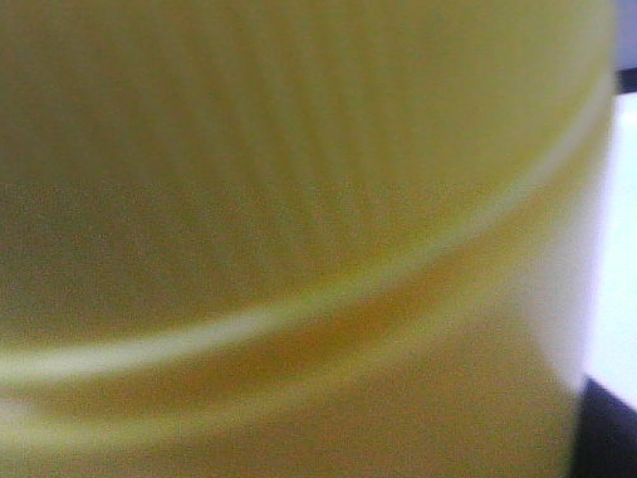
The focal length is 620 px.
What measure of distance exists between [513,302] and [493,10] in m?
0.06

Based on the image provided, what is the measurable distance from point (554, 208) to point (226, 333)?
0.11 m

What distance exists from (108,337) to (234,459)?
0.128 ft

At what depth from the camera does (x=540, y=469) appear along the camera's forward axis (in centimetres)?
7.4

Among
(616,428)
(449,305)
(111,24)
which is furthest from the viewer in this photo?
(449,305)

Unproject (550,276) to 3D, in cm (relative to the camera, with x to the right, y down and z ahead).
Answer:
(6.3, 1.0, 16.7)

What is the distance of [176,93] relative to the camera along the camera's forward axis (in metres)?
0.10

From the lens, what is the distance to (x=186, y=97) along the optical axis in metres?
0.10

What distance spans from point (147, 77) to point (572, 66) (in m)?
0.13

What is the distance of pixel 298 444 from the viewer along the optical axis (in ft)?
0.27

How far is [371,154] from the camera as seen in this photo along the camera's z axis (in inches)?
4.21

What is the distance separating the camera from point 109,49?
0.09m

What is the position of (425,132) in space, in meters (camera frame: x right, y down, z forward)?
(0.019, -0.019, 0.111)

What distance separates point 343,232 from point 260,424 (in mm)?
38

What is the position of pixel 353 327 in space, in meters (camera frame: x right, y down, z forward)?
(0.006, 0.016, 0.109)

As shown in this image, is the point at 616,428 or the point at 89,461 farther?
the point at 89,461

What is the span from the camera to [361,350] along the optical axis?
108 mm

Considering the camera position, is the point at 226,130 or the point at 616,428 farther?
the point at 226,130

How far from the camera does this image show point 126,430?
10.1 centimetres

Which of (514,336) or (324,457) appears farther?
(514,336)

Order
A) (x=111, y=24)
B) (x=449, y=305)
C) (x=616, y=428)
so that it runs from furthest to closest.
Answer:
(x=449, y=305)
(x=111, y=24)
(x=616, y=428)

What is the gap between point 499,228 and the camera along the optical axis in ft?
0.41
